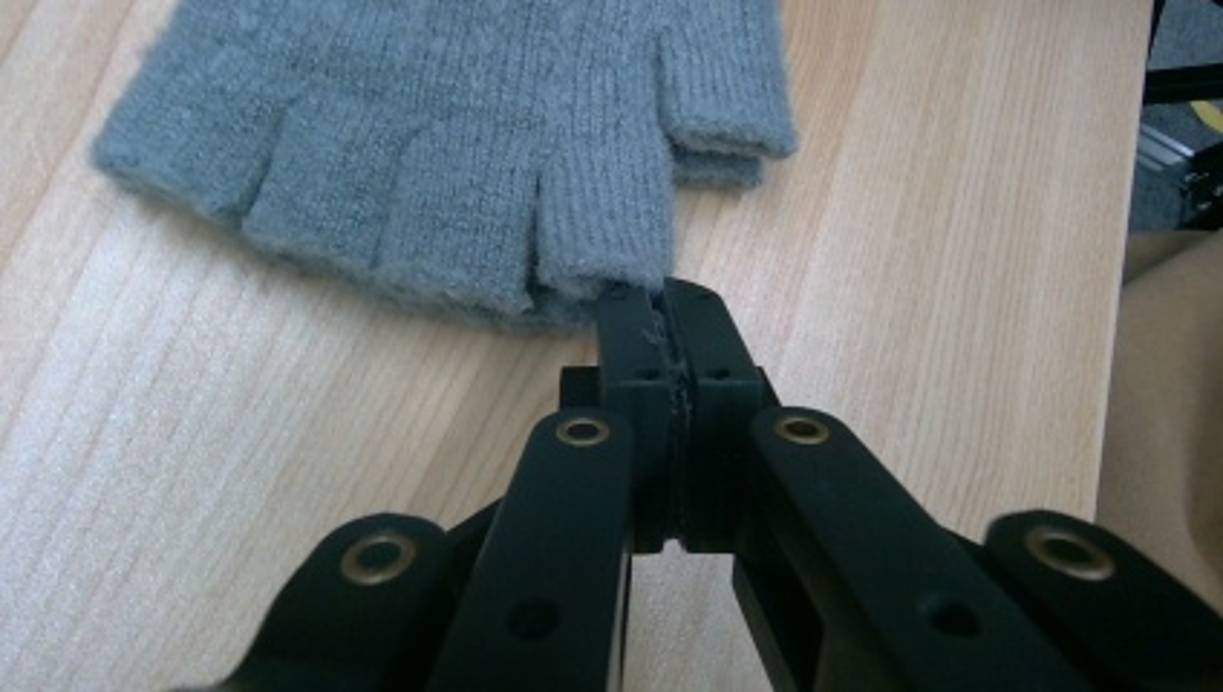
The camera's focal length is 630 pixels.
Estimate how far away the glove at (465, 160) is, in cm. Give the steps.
True size ≈ 12.4 cm
Edge pixels: (93, 160), (762, 160)
Size in pixels = 762 - 93 = 669 px
Distance = focal length * true size / size in pixels = 630 * 12.4 / 669 = 11.7 cm
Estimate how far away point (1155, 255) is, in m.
0.212
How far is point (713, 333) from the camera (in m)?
0.091
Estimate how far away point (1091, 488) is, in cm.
14.1
